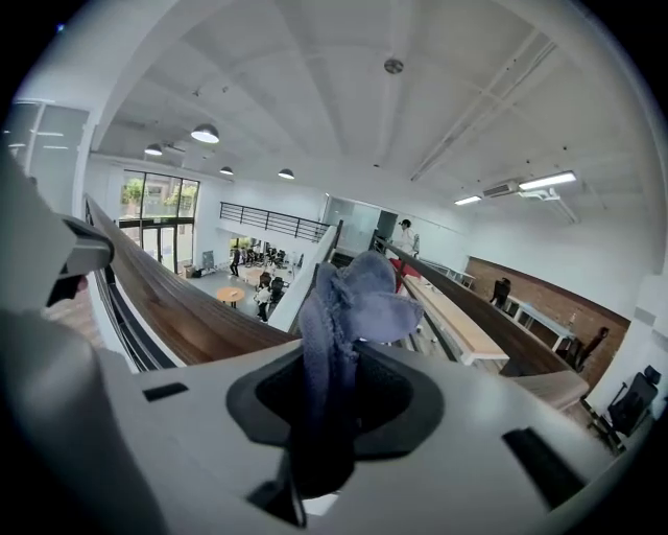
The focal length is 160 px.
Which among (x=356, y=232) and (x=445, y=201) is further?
(x=356, y=232)

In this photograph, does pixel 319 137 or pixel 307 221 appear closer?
pixel 319 137

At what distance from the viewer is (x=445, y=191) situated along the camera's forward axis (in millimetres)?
4824

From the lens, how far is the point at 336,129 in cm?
354.6

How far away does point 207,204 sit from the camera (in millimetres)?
6091

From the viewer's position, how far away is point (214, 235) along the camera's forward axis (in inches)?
277.61

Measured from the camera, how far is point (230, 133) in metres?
3.746

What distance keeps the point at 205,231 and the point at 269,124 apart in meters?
5.906

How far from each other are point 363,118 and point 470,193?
4.125 meters

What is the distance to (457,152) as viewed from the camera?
8.410ft

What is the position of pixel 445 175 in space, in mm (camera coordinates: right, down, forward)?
(3245, -2652, 3785)

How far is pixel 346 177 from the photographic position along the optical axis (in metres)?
5.567

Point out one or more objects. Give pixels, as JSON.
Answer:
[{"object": "handrail", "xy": [179, 308]}, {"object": "cloth", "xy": [350, 304]}]

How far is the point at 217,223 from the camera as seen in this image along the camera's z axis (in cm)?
700.5

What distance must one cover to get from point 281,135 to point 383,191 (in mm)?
4063

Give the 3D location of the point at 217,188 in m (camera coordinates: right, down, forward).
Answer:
(-5.792, -3.712, 6.268)

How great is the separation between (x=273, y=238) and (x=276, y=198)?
1831mm

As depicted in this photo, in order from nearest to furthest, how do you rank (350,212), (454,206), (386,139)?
(386,139) → (454,206) → (350,212)
